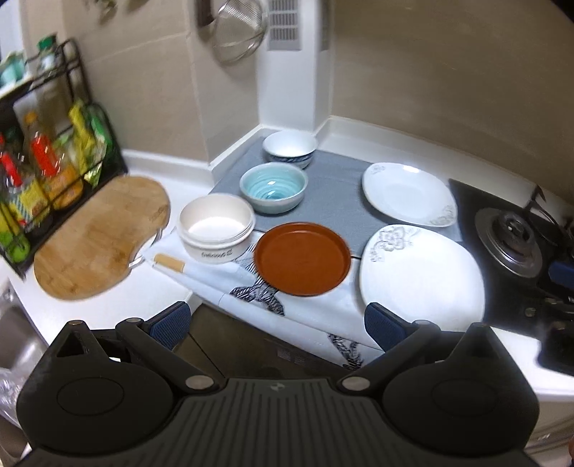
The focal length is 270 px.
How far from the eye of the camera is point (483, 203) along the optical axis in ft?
1.66

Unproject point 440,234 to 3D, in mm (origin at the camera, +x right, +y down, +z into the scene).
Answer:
(282, -10, 407)

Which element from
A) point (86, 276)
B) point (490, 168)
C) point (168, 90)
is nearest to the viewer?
point (86, 276)

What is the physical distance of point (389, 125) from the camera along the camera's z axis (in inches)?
25.32

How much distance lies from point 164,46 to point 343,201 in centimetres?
45.4

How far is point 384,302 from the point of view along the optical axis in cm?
34.7

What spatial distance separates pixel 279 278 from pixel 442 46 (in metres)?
0.65

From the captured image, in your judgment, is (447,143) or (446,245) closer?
(446,245)

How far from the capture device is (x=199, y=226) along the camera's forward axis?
437mm

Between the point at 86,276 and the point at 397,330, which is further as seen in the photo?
the point at 86,276

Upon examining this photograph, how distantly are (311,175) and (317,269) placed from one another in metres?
0.25

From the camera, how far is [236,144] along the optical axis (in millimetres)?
579

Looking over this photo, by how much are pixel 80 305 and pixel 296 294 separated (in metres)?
0.36

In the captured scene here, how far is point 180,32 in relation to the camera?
322mm

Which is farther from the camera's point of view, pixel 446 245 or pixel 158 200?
pixel 158 200

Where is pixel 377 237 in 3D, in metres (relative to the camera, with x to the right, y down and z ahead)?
(0.156, -0.004, 0.408)

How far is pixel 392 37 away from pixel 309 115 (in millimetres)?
307

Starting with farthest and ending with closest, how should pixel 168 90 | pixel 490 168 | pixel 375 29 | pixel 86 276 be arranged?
pixel 490 168, pixel 375 29, pixel 168 90, pixel 86 276

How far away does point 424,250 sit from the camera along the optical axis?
404 millimetres

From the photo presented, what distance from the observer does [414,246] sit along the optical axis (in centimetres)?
41.0

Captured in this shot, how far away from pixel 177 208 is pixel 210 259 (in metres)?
0.19

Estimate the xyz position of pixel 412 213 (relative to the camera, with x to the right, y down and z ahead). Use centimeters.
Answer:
(26.0, -5.2, 47.5)

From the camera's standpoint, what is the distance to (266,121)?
2.092ft
